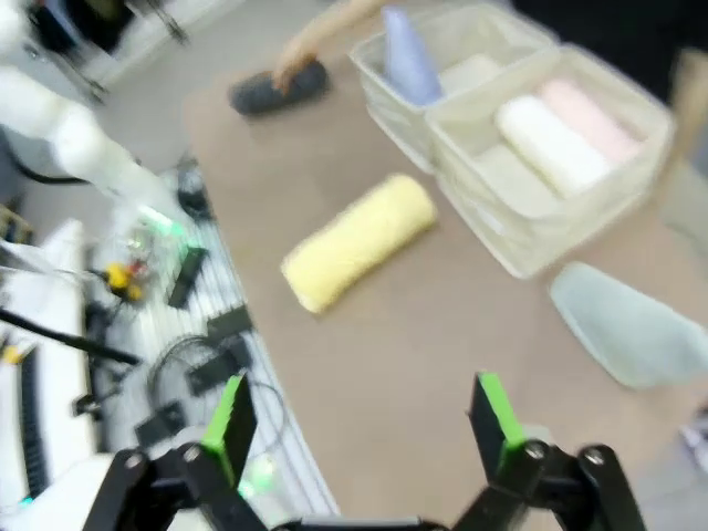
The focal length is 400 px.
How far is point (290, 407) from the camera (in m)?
0.529
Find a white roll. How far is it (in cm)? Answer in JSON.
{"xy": [571, 165], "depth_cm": 45.6}
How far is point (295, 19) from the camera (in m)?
2.652
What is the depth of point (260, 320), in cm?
59.9
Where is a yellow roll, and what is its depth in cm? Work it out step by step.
Position in the image: (396, 210)
Opposite edges: (293, 291), (423, 188)
Size in pixels = √((423 - 293)² + (291 - 188)²) = 166 px
Physical size ≈ 22.0 cm
Depth = focal length · physical size / size in pixels = 400 · 22.0 / 166 = 53.0 cm
